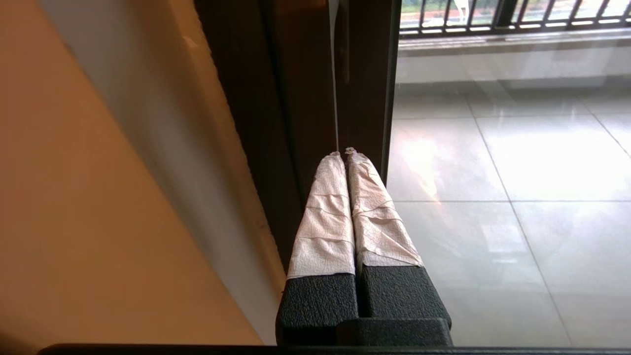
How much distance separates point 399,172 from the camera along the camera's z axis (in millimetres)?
1515

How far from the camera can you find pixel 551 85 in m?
1.84

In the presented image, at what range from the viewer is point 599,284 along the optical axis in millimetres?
1090

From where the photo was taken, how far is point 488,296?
43.09 inches

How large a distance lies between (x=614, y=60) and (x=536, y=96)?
16.36 inches

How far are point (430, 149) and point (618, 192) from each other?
2.585 ft

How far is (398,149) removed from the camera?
5.322 ft

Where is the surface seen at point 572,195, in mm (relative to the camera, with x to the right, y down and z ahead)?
(1095, 44, 1343)

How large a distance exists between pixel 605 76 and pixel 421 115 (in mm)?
1076

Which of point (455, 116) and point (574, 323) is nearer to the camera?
point (574, 323)

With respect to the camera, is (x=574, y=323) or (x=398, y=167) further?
(x=398, y=167)

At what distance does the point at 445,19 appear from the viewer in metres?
1.73

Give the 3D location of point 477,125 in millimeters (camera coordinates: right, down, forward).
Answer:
(861, -317, 1688)

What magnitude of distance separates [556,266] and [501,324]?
1.112ft

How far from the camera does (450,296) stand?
1.10 meters

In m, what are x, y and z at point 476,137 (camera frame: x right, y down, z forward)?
(0.825, -0.241, 1.627)

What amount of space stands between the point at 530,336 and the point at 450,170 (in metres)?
0.74

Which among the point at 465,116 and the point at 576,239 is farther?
the point at 465,116

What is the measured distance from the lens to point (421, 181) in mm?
1466

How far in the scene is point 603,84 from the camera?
179.2 centimetres

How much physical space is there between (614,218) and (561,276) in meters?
0.40
